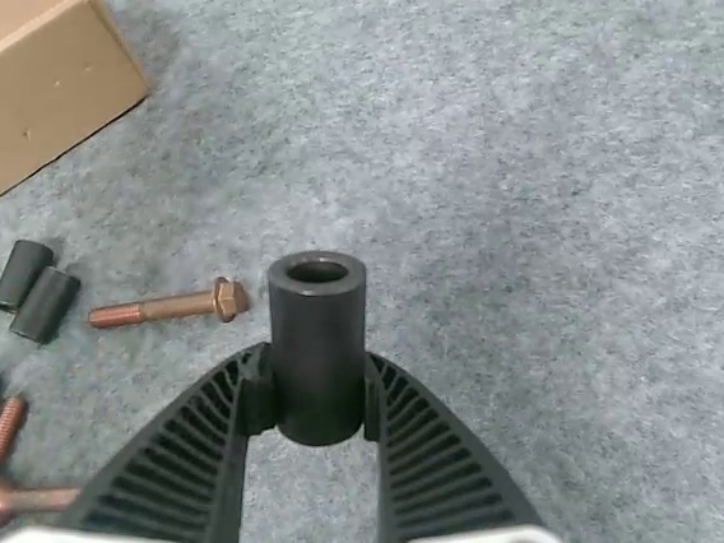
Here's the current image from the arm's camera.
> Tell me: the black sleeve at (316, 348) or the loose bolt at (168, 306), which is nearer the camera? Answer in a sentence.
The black sleeve at (316, 348) and the loose bolt at (168, 306) differ in depth, and the closer of them is the black sleeve.
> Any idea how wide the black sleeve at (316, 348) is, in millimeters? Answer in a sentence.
The real width of the black sleeve at (316, 348) is roughly 19 millimeters.
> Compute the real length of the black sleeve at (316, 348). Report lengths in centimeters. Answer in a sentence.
Based on the photo, the length of the black sleeve at (316, 348) is estimated at 4.2 centimeters.
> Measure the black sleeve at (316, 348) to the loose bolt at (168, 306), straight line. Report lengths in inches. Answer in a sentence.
The distance of the black sleeve at (316, 348) from the loose bolt at (168, 306) is about 6.6 inches.
